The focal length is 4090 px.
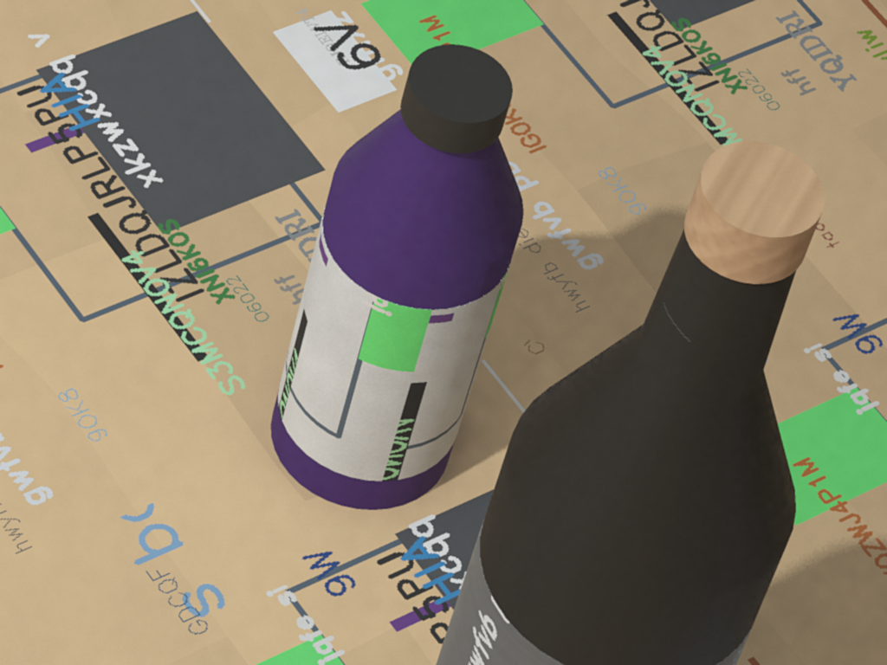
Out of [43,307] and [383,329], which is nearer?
[383,329]

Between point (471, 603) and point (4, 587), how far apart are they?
197 mm

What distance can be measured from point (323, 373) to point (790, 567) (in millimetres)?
166

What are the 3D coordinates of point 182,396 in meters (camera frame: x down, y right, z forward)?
(0.020, -0.082, 1.278)

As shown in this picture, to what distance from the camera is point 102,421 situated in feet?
4.151

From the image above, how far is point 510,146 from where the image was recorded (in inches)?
54.00

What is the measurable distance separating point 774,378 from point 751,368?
0.335m

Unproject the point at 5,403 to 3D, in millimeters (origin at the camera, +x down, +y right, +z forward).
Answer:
(22, -135, 1263)

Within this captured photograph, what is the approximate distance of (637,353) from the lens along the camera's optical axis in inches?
39.66

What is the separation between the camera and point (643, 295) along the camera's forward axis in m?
1.341

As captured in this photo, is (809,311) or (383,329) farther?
(809,311)

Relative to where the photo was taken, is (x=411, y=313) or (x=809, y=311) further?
(x=809, y=311)

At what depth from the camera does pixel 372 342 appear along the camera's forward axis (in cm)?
120.3

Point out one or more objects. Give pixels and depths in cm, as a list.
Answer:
- bottle (402, 289): 118.3 cm

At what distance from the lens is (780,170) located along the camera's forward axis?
38.10 inches

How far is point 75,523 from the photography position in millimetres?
1239

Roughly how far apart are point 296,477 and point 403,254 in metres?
0.117

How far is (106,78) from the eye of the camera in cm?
135.7
